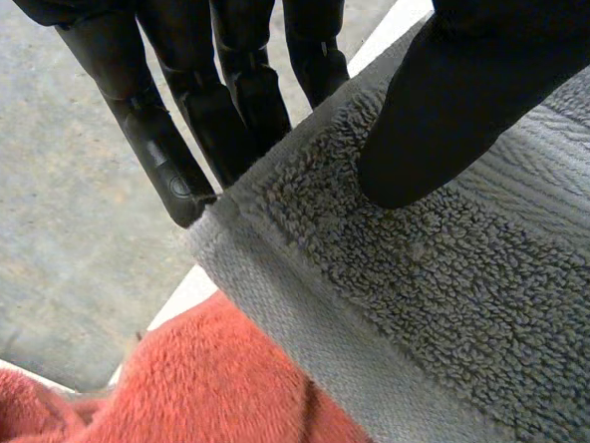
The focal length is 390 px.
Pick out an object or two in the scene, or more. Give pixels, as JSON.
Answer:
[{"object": "grey towel", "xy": [428, 298]}]

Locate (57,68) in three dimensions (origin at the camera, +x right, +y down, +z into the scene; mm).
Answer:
(-288, -186, 473)

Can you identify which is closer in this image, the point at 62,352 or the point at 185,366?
the point at 185,366

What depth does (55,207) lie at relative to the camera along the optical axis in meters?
0.50

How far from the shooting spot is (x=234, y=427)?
4.68 inches

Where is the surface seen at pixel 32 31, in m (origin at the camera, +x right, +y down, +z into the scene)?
(-0.308, -0.223, 0.458)

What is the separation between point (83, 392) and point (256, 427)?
544 mm

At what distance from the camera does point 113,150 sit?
0.51 metres

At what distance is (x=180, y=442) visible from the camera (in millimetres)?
114

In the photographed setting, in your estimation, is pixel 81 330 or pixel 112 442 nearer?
pixel 112 442

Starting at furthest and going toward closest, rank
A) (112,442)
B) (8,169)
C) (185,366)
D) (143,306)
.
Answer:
(143,306) → (8,169) → (185,366) → (112,442)

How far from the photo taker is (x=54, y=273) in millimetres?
515

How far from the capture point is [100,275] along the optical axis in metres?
0.53

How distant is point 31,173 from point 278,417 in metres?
0.50

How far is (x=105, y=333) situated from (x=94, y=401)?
37.2 centimetres

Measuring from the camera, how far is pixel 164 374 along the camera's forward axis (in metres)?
0.13

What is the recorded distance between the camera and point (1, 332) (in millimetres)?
507

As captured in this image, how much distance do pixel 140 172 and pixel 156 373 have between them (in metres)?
0.44
